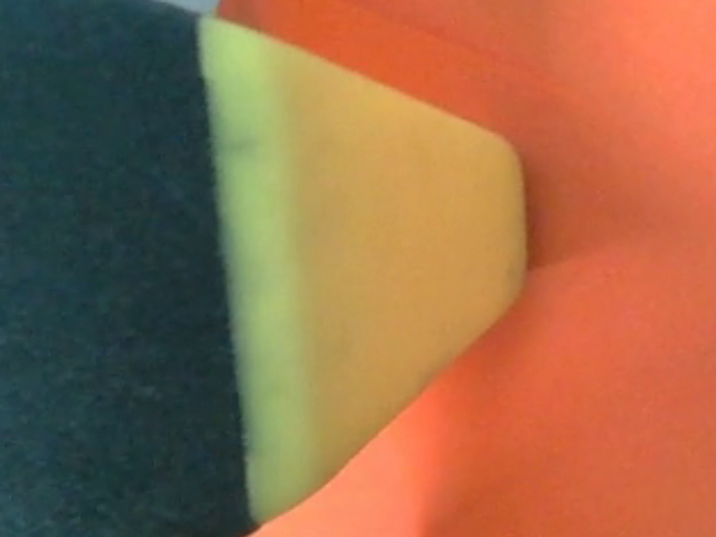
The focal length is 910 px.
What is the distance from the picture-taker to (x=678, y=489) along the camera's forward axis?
0.09 m

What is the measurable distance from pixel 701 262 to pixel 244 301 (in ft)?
0.15

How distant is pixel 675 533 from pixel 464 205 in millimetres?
39

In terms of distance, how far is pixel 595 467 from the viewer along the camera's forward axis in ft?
0.30

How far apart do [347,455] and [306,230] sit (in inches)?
0.71

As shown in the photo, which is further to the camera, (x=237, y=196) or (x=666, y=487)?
(x=666, y=487)

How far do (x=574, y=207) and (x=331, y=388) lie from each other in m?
0.04

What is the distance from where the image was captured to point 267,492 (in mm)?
64

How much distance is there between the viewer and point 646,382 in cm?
8.8

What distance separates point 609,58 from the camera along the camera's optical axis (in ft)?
0.28

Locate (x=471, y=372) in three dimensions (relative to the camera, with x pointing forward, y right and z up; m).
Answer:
(0.099, 0.012, -0.012)

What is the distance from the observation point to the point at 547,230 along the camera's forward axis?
9.2 centimetres

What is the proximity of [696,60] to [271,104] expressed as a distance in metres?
0.04

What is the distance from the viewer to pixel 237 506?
64mm

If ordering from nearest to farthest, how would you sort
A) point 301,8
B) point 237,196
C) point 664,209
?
point 237,196 → point 664,209 → point 301,8

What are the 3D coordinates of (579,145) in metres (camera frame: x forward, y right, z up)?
(0.089, 0.022, 0.012)

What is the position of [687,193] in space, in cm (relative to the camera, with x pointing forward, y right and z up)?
(8.4, 3.0, 0.7)

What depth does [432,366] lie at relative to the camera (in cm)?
7.7

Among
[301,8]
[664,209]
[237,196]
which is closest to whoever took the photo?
[237,196]

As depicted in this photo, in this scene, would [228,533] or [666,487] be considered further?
[666,487]

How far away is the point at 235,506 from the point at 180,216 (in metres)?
0.02

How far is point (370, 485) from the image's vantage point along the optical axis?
10.9 centimetres
